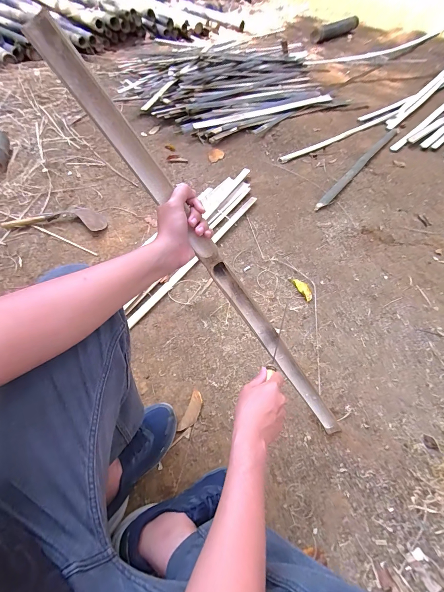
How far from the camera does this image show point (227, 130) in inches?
57.99

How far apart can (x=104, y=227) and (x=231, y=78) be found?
1.254 meters

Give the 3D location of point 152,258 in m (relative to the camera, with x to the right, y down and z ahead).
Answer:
(-0.100, -0.053, 0.416)

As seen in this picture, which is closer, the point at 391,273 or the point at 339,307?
the point at 339,307

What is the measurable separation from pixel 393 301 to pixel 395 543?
0.629 m

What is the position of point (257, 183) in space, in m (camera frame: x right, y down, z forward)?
(0.156, -0.496, 1.282)

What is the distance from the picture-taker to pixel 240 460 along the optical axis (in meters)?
0.386

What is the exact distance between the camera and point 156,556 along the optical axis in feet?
1.586

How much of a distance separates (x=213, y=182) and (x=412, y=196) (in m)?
0.866

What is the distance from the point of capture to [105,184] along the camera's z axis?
4.169ft

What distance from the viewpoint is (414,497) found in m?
0.617

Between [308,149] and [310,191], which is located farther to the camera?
[308,149]

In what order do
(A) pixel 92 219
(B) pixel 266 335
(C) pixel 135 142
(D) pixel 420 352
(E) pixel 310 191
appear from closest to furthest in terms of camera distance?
1. (C) pixel 135 142
2. (B) pixel 266 335
3. (D) pixel 420 352
4. (A) pixel 92 219
5. (E) pixel 310 191

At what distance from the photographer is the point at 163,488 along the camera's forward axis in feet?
2.133

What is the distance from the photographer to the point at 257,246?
106.6cm

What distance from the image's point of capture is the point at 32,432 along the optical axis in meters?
0.367

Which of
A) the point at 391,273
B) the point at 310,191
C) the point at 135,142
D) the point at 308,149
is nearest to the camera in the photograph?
the point at 135,142

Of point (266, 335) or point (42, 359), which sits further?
point (266, 335)

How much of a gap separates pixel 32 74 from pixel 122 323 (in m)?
2.453

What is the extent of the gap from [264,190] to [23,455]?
1195mm

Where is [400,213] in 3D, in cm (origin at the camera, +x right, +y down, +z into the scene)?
(73.1, -33.8, 118.3)

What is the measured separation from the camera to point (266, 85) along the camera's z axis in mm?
1734

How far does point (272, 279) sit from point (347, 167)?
0.813 metres
